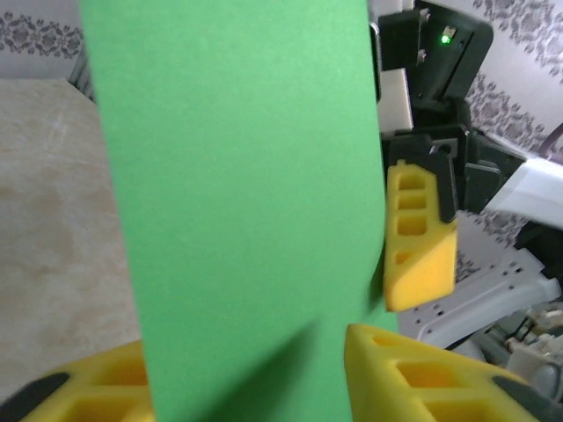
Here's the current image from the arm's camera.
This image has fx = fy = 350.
Seen from the camera, the point at [332, 134] lies at a depth of 4 in.
In the depth comparison of the point at [536, 78] and the point at [529, 158], the closer one is the point at [529, 158].
The camera is separated from the point at [424, 130] by 7 in.
